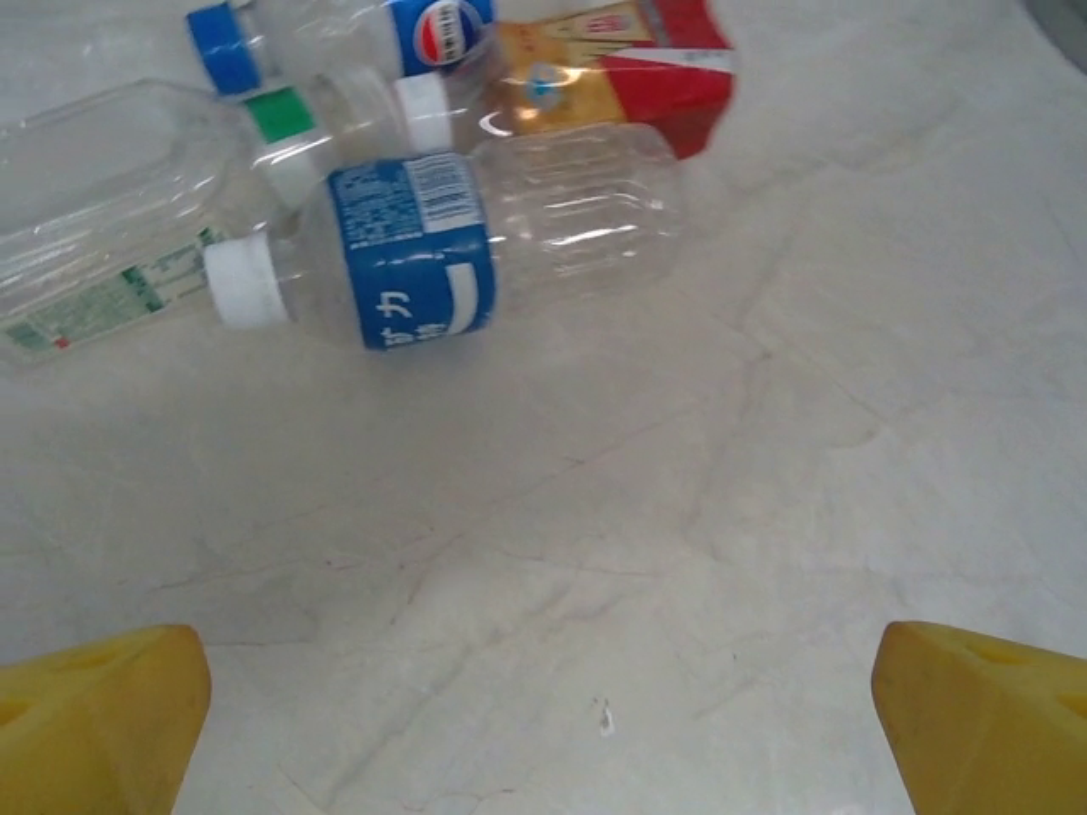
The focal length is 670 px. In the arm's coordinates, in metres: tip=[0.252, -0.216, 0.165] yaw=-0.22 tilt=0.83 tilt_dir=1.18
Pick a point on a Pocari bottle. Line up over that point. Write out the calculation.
Pocari bottle: at (401, 253)
Where the gripper would land: (457, 662)
Gap right in the picture ≈ -0.026 m
Gap up in the picture ≈ 0.118 m
Picture right, in the arm's axes = (cos(yaw), sin(yaw)) = (cos(-0.22), sin(-0.22)) = (0.976, -0.218)
Picture up, in the arm's axes = (-sin(yaw), cos(yaw)) = (0.218, 0.976)
Move = gap right × picture right + gap up × picture up = -0.026 × (0.976, -0.218) + 0.118 × (0.218, 0.976) = (0.000, 0.121) m
Goal = tip + move = (0.252, -0.216) + (0.000, 0.121) = (0.252, -0.095) m
Distance to move = √(0.000² + 0.121²) = 0.121 m
Lined up before moving (within 0.02 m)? 0.121 ≥ 0.02, so no
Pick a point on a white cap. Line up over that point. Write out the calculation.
White cap: at (240, 267)
Where the gripper would land: (457, 662)
Gap right in the picture ≈ -0.076 m
Gap up in the picture ≈ 0.117 m
Picture right, in the arm's axes = (cos(yaw), sin(yaw)) = (cos(-0.22), sin(-0.22)) = (0.976, -0.218)
Picture up, in the arm's axes = (-sin(yaw), cos(yaw)) = (0.218, 0.976)
Move = gap right × picture right + gap up × picture up = -0.076 × (0.976, -0.218) + 0.117 × (0.218, 0.976) = (-0.049, 0.131) m
Goal = tip + move = (0.252, -0.216) + (-0.049, 0.131) = (0.203, -0.085) m
Distance to move = √((-0.049)² + 0.131²) = 0.140 m
Lined up before moving (within 0.02 m)? 0.140 ≥ 0.02, so no
